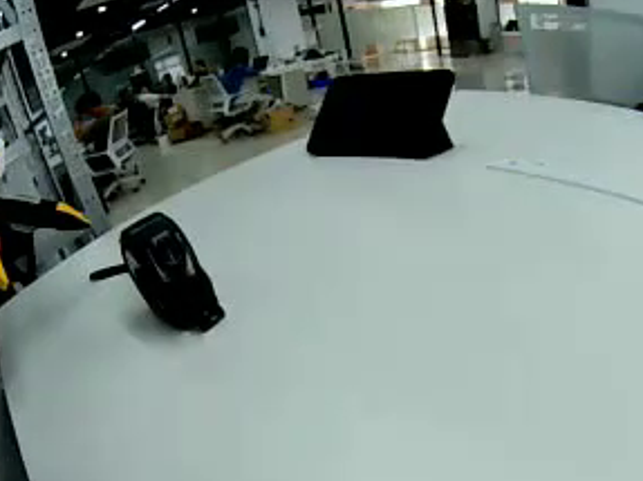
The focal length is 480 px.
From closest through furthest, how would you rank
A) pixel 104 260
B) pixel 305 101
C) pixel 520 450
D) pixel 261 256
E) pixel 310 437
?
pixel 520 450
pixel 310 437
pixel 261 256
pixel 104 260
pixel 305 101

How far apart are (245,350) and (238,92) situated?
15.238 feet

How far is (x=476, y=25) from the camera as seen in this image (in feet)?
18.296

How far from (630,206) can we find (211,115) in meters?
4.893

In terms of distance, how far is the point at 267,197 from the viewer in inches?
23.78

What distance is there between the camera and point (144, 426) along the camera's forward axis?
273 mm

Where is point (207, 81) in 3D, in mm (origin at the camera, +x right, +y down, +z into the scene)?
(-1216, -1768, 4841)

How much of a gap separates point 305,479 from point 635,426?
6.67 inches

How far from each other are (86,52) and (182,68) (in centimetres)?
145.1

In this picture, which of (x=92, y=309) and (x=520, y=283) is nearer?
(x=520, y=283)

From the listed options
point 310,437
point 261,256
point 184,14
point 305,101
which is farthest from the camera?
point 184,14

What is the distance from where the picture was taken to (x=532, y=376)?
0.233m

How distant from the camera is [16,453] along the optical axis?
324 mm

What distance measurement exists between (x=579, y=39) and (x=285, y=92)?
3545 mm

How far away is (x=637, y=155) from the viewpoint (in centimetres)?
54.4

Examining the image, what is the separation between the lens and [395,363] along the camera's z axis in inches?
10.55

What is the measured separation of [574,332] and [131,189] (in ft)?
13.781

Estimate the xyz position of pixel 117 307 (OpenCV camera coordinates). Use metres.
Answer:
(-0.204, 0.056, 0.442)

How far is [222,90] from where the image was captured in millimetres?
4646

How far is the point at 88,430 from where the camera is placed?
0.283m

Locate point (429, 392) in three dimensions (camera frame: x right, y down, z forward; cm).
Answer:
(5.8, 8.1, 24.1)

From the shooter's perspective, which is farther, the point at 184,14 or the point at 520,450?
the point at 184,14
